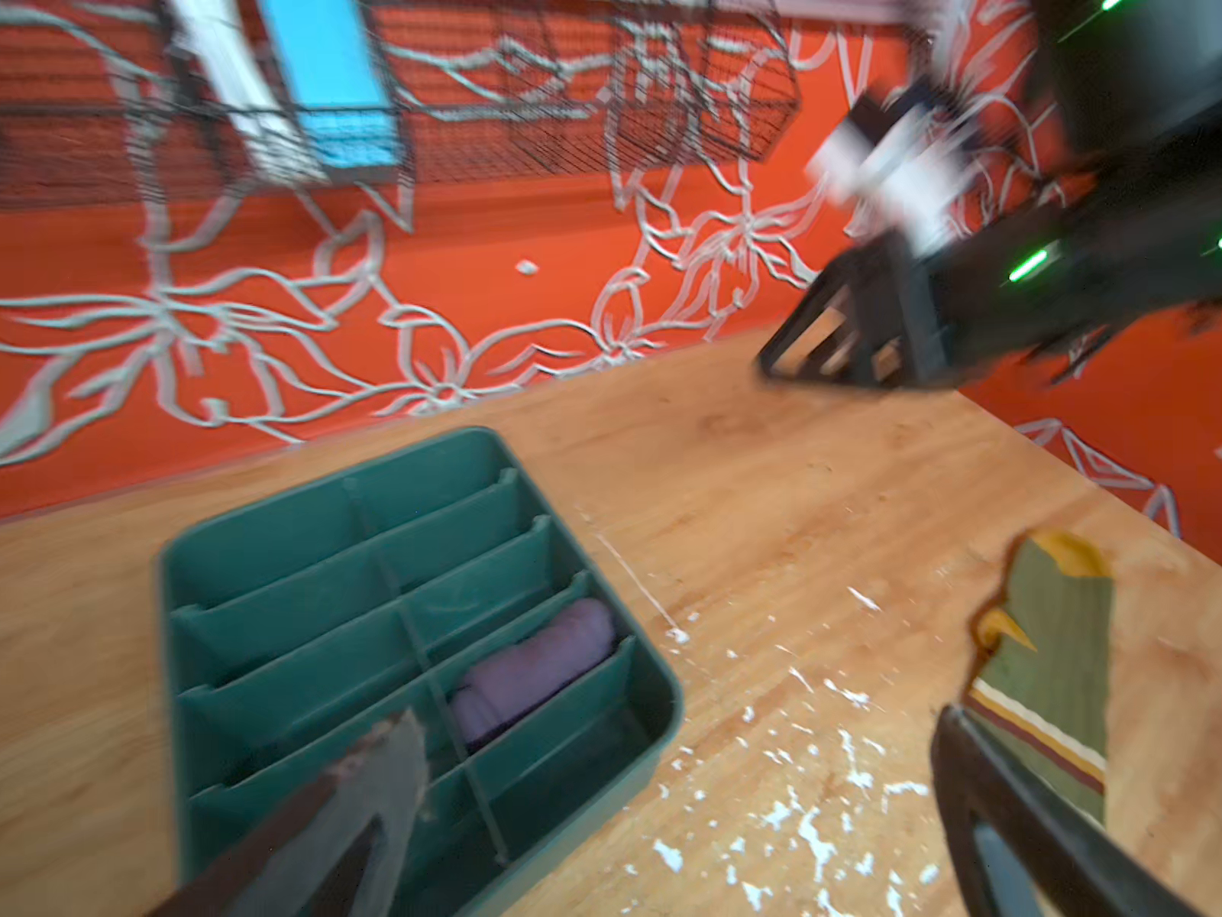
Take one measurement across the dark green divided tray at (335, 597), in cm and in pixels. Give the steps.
Physical span ≈ 27.9 cm
Opposite edges: (170, 693), (660, 658)
Span in pixels = √((660 - 170)² + (693 - 658)²) = 491 px
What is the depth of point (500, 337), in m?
0.63
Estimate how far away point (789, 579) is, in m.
0.48
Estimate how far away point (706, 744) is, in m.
0.37
